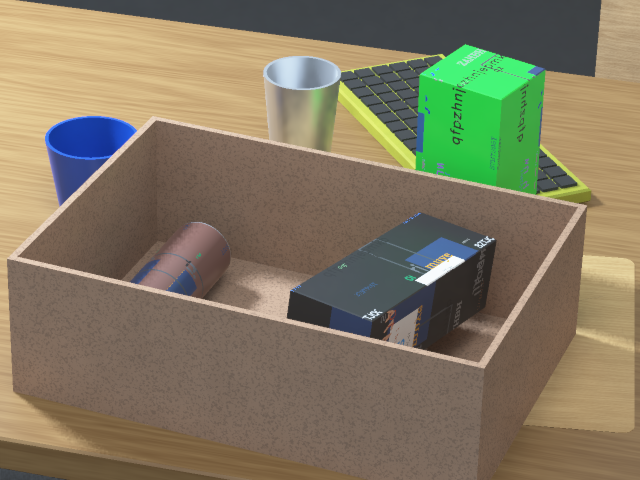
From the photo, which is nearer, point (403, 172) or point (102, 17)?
point (403, 172)

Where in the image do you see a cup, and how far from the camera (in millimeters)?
(302, 101), 2136 millimeters

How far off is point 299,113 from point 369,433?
1.411ft

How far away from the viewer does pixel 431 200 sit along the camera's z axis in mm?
1990

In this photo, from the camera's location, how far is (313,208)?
6.683 ft

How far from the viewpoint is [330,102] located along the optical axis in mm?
2150

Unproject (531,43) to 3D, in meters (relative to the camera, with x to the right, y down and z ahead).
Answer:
(0.361, -0.335, 4.178)

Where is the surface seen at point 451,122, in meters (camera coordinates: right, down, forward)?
(0.107, -0.095, 1.987)

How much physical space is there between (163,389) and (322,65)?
1.450 ft

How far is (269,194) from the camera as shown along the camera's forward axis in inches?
80.60

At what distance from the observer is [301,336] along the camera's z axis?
178.1 cm

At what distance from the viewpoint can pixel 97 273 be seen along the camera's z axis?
6.579ft

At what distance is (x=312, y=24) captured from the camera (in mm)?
4225

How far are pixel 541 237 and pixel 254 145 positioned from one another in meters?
0.252

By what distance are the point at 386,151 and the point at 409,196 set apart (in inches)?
11.11

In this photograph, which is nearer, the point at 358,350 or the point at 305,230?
the point at 358,350

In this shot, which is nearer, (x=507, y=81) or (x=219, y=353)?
(x=219, y=353)

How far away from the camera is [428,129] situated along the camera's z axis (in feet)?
6.573
